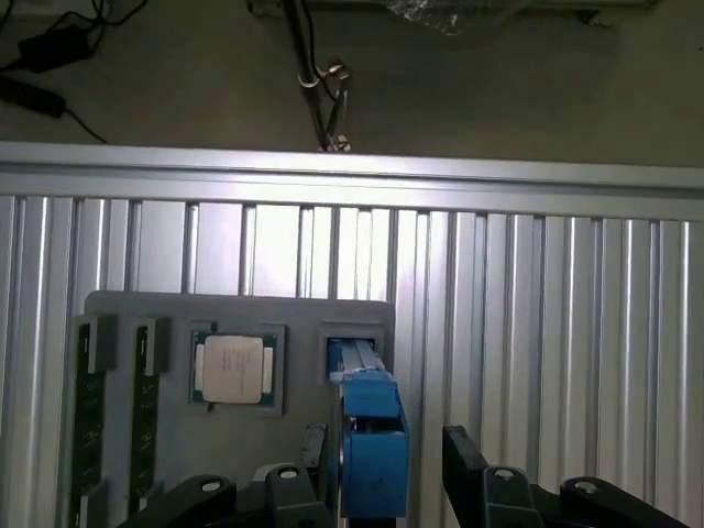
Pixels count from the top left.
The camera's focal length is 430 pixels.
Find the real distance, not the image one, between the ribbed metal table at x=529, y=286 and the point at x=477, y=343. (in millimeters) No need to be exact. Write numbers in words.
Fifty-three millimetres.
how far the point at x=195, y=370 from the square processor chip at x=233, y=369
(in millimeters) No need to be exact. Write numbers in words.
Twenty-six millimetres.
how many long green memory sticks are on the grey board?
two of them
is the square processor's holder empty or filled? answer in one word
filled
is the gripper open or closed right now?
the gripper is open.
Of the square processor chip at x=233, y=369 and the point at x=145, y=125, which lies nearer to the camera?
The square processor chip at x=233, y=369.
